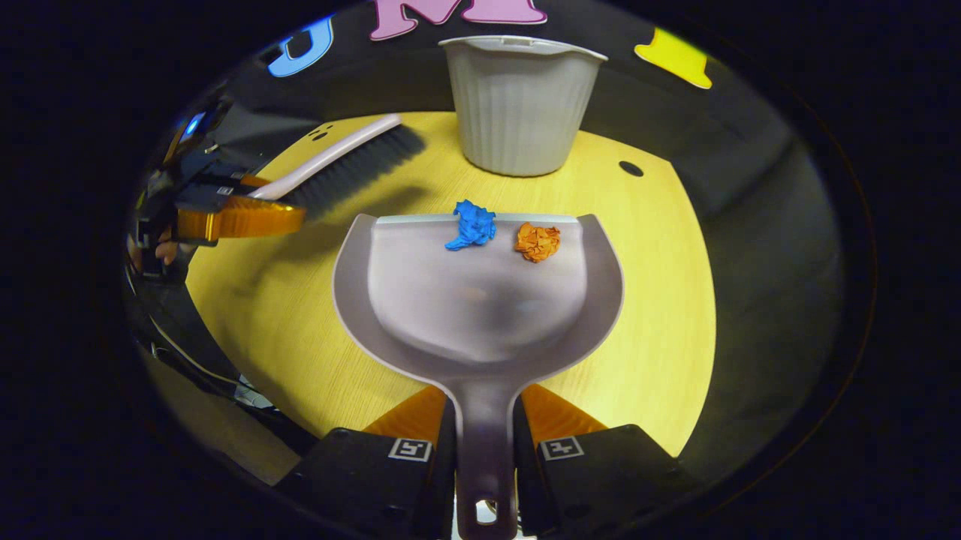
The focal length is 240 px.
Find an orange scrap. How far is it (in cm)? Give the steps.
Location: (538, 241)
Endpoints: (517, 239), (558, 247)
Size in the image = sqrt((558 - 517)^2 + (247 - 239)^2) = 42 px
Physical size ≈ 3.5 cm
Distance = focal length * physical size / size in the image = 240 * 3.5 / 42 = 20.0 cm
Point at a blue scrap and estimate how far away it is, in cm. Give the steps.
Location: (478, 229)
Endpoints: (458, 225), (495, 233)
Size in the image = sqrt((495 - 458)^2 + (233 - 225)^2) = 38 px
Physical size ≈ 3.1 cm
Distance = focal length * physical size / size in the image = 240 * 3.1 / 38 = 19.6 cm
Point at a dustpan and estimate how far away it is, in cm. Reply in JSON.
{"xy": [478, 319], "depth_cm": 17.7}
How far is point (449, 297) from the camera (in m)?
0.18
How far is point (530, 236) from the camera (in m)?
0.19
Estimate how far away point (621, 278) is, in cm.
14.6
